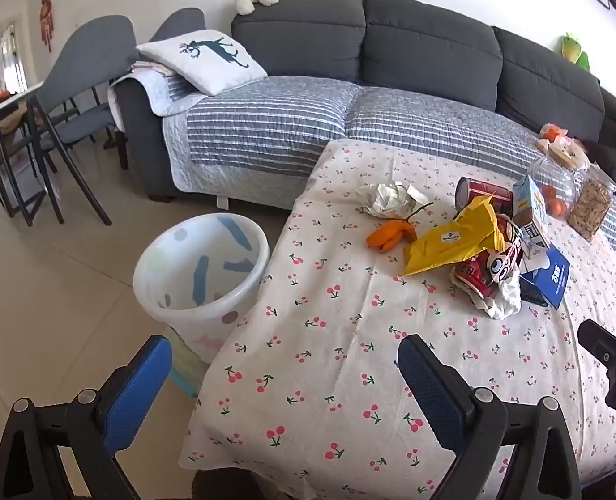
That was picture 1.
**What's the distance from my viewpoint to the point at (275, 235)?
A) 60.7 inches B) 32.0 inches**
B) 32.0 inches

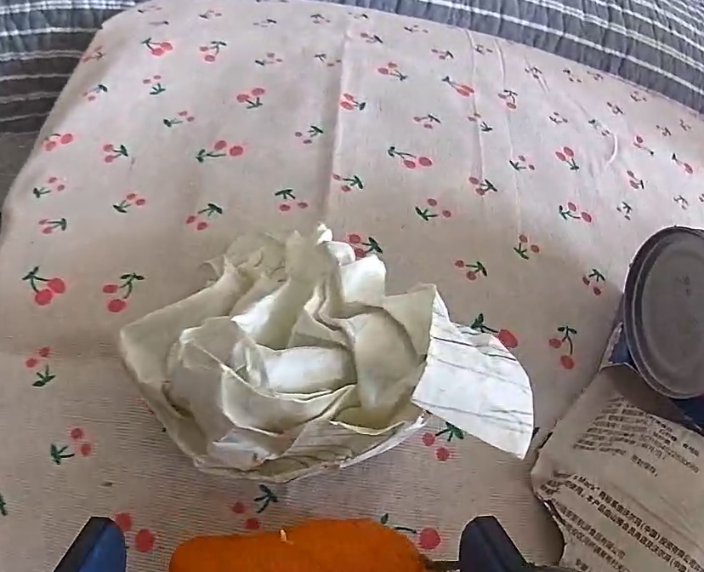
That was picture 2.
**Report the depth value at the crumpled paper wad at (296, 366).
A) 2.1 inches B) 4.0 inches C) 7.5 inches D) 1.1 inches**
B) 4.0 inches

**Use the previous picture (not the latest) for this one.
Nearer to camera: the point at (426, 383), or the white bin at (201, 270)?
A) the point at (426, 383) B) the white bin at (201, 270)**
A) the point at (426, 383)

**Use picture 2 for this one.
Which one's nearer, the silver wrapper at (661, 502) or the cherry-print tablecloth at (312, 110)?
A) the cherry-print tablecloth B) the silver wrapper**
B) the silver wrapper

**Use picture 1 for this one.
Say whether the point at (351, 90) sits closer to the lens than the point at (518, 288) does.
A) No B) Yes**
A) No

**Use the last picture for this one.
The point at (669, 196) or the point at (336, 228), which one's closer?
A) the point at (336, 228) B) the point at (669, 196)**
A) the point at (336, 228)

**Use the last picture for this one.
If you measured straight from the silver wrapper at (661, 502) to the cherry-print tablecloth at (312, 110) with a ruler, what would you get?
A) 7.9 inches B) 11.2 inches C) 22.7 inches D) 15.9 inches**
A) 7.9 inches

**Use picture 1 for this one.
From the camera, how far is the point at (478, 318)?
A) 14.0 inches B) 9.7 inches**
B) 9.7 inches

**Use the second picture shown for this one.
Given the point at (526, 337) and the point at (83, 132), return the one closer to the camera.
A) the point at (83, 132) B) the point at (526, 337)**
B) the point at (526, 337)

